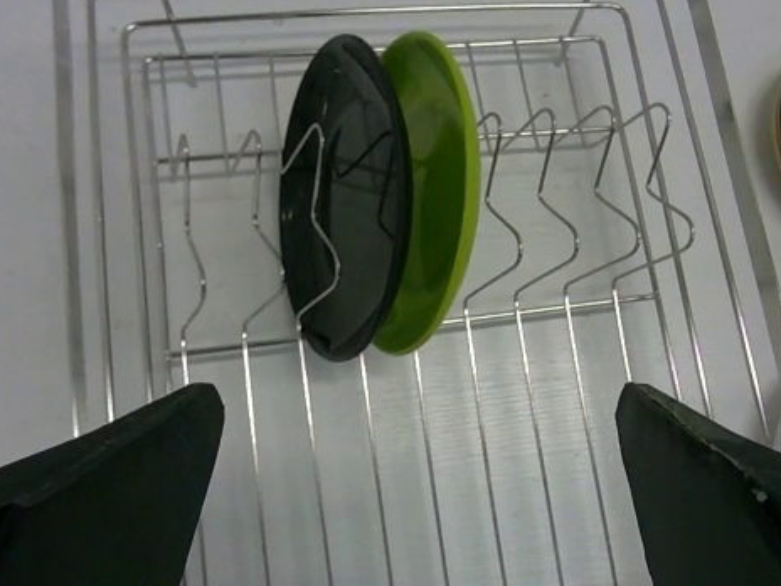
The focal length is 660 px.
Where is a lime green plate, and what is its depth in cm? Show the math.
Position in the image: (436, 182)
Edge pixels: (425, 341), (434, 35)
Apparent size = sqrt((434 - 425)**2 + (341 - 35)**2) = 306 px
Real size ~ 12.5 cm
Depth = focal length * real size / apparent size = 660 * 12.5 / 306 = 27.0 cm
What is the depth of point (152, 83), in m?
0.380
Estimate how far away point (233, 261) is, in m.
0.362
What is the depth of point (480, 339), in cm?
37.6
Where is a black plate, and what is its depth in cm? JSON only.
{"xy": [340, 199], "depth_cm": 28.8}
